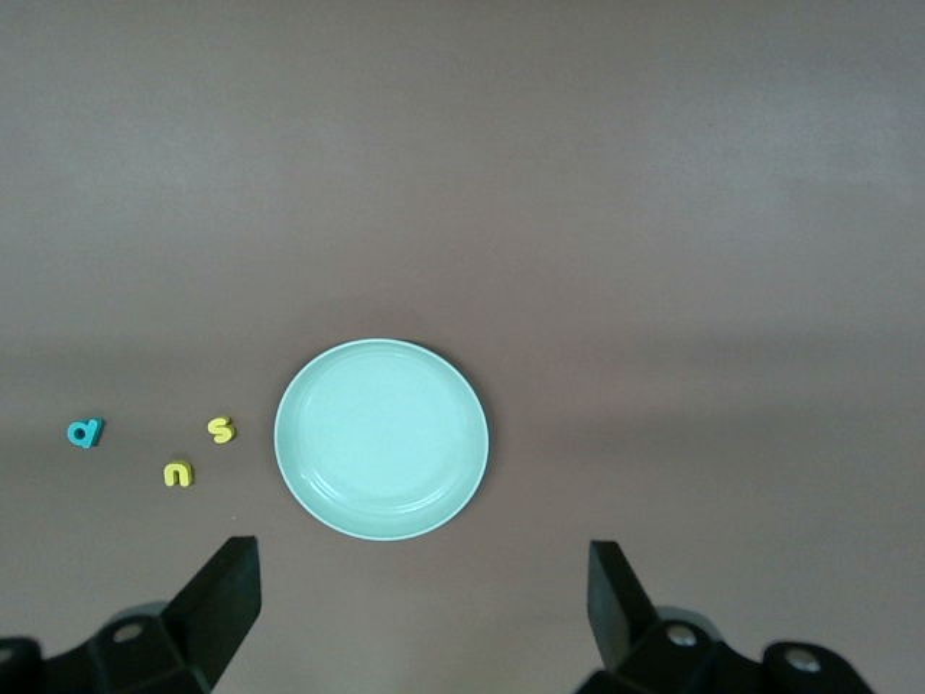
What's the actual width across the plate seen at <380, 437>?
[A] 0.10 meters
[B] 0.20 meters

[B] 0.20 meters

